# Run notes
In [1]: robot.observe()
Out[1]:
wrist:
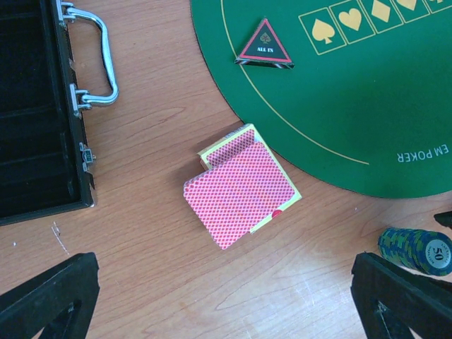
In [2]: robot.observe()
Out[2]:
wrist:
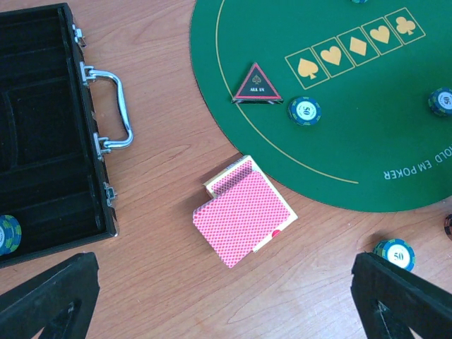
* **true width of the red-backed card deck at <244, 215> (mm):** 64
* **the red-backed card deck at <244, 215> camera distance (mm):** 297
